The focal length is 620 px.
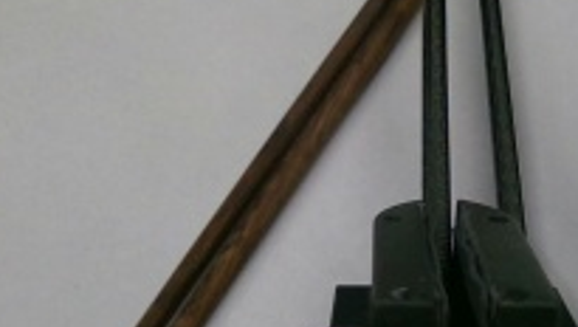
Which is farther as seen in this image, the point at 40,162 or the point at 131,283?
the point at 40,162

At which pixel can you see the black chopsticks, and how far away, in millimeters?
[435,52], 131 millimeters

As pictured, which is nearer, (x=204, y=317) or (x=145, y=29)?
(x=204, y=317)

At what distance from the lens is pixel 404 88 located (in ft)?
0.491

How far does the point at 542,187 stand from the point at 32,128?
12.5 centimetres

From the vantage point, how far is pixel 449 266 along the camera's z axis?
0.093m

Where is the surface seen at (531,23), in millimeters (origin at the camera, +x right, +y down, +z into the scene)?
(62, -36, 152)

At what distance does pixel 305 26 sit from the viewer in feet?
0.539

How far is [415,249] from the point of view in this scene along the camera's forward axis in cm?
8.4

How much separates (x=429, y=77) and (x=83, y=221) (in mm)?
85

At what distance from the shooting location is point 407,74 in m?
0.152

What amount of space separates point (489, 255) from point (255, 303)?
63 mm

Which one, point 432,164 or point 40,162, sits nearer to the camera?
point 432,164

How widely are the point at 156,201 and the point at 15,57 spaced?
0.064 m

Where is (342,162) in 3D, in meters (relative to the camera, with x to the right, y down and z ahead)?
(0.013, 0.000, 0.143)

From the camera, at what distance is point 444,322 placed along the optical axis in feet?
0.239

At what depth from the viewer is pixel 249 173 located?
0.475ft

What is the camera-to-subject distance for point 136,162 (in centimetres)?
15.3
